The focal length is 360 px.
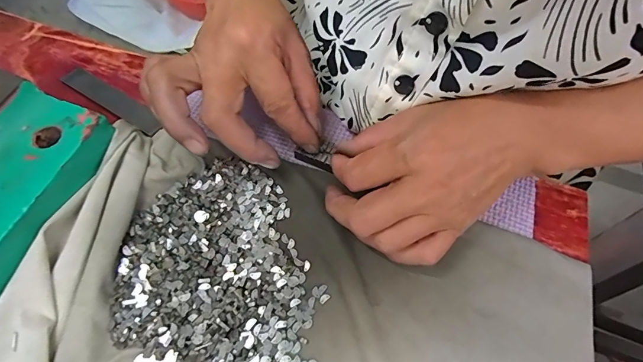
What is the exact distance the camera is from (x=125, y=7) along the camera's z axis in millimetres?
1354

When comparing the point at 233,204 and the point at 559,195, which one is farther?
the point at 559,195

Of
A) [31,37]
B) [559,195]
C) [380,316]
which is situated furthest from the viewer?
[31,37]

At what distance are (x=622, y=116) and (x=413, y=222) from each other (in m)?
0.13

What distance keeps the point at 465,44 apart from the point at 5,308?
0.27 meters

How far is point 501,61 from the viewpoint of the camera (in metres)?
0.18

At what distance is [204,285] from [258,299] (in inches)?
1.21

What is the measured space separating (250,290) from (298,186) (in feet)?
0.24

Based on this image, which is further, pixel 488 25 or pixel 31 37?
pixel 31 37

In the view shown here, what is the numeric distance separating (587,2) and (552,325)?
175 millimetres

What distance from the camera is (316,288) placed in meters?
0.22

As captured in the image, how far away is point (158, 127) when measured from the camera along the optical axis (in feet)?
0.89

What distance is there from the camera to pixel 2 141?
200 millimetres

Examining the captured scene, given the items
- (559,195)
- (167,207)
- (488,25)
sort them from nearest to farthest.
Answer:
(488,25) < (167,207) < (559,195)

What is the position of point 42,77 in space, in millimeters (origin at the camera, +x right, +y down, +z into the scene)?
(-227, -85, 298)

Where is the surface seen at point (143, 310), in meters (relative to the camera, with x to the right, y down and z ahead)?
(-0.096, 0.070, 0.201)

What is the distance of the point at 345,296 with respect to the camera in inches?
8.42

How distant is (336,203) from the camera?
212 mm

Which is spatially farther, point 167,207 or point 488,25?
point 167,207

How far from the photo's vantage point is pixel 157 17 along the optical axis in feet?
4.49

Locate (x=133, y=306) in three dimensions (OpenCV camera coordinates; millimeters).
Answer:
(-102, 68, 202)

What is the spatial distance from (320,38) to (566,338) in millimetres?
233

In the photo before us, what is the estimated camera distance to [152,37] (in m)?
1.33
